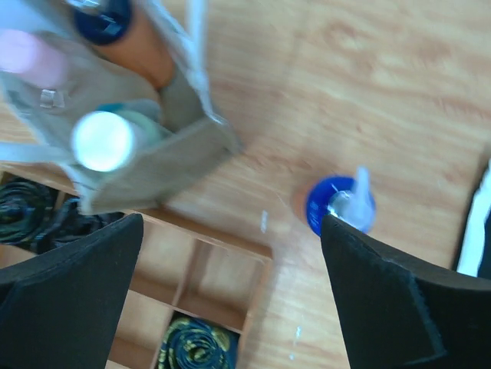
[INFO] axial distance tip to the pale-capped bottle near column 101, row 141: 9.2 centimetres.
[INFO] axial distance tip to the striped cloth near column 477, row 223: 10.5 centimetres.
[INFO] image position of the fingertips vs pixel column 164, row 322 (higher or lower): Higher.
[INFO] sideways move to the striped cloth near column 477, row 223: 27.9 centimetres to the right.
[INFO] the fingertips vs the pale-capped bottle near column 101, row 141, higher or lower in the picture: Lower.
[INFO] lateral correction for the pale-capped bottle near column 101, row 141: Left.
